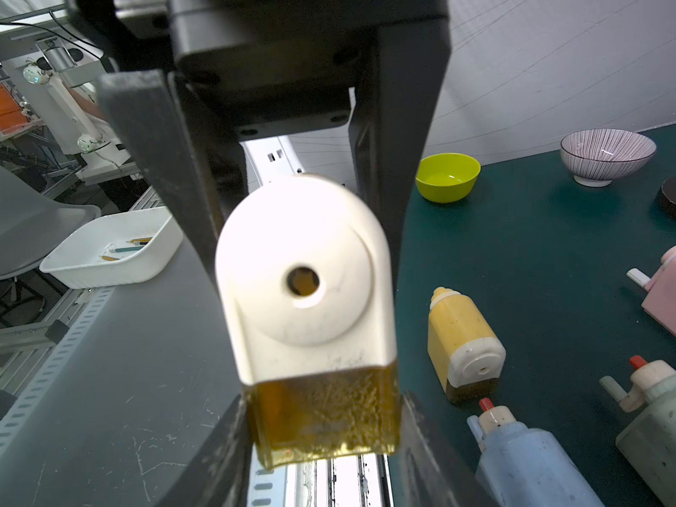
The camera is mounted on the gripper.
(1) The spot at 468,176 is how far from the camera, in inches? Answer in JSON.
Solution: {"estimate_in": 21.2}
(2) Tell me: the spot at 140,295 or the spot at 353,475, which is nearer the camera? Answer in JSON.
Solution: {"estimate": "spot at 353,475"}
(3) How far into the scene is the spot at 543,151, counting from the camera, in inches? Answer in JSON.
Solution: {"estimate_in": 24.2}
(4) The spot at 540,264 — depth, in inches? Answer in JSON.
Solution: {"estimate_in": 16.2}
(5) Is the spot at 405,427 nearer the camera than the spot at 67,467 is? Answer in JSON.
Solution: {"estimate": true}
